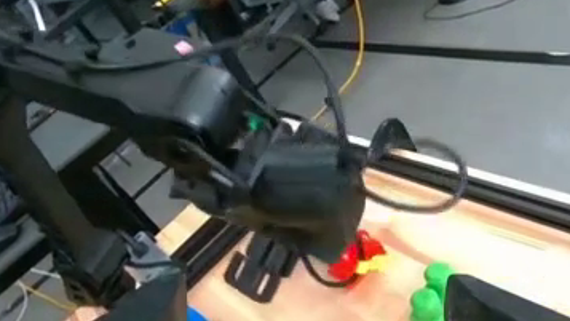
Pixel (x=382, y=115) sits 253.2 centimetres from the camera.
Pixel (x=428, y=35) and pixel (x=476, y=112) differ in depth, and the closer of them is pixel (x=476, y=112).
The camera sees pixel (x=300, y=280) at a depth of 63.1 centimetres.
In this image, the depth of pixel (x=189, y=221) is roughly 85.8 centimetres.
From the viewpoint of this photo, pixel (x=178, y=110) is 36.1 centimetres away.
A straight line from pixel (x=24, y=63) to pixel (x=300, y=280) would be 38.7 centimetres long.
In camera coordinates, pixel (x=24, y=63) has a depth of 41.1 centimetres.
